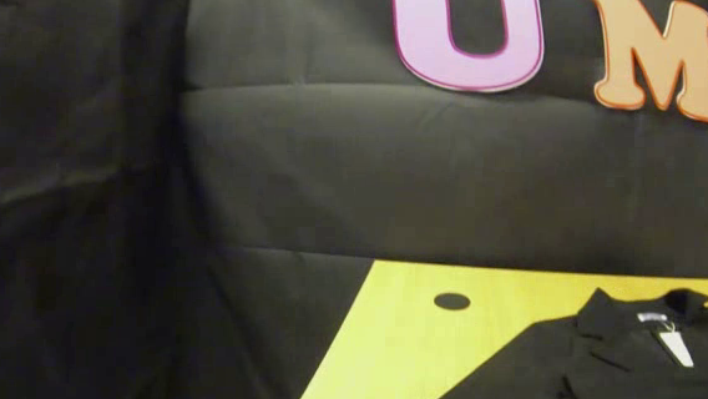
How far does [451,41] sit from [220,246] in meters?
0.65

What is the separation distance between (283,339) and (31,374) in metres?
0.56

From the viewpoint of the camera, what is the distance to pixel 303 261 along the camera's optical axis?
74.8 centimetres

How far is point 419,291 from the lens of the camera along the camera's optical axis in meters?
0.55

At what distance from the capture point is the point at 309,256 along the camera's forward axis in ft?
2.44

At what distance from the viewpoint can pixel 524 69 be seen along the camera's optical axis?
0.62 m

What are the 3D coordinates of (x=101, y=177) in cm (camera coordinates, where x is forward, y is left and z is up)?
(48.2, 35.8, 4.5)

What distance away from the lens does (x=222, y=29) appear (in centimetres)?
72.0

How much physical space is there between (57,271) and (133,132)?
0.29m

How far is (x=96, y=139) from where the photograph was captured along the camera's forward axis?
1.538 feet

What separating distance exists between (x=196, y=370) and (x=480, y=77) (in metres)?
0.85

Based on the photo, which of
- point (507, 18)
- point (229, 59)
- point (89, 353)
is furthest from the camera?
point (229, 59)

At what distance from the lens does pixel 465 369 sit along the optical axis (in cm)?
35.0

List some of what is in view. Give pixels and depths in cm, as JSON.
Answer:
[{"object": "yellow table", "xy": [420, 343], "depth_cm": 40.2}]

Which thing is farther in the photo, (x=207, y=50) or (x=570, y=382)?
(x=207, y=50)

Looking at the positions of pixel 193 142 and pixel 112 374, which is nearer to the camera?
pixel 112 374

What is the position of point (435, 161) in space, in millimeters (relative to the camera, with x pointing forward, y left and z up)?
(676, -143, 76)

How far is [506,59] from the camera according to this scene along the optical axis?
2.047 feet
